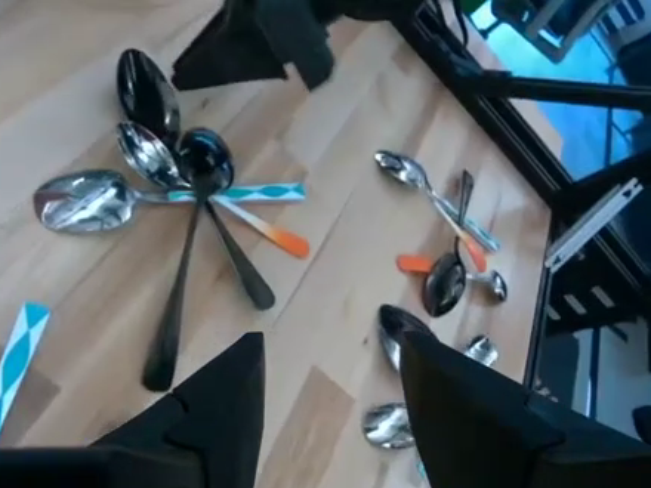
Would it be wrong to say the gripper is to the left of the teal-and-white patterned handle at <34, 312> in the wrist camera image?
yes

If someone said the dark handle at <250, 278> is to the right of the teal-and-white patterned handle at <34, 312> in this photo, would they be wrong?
no

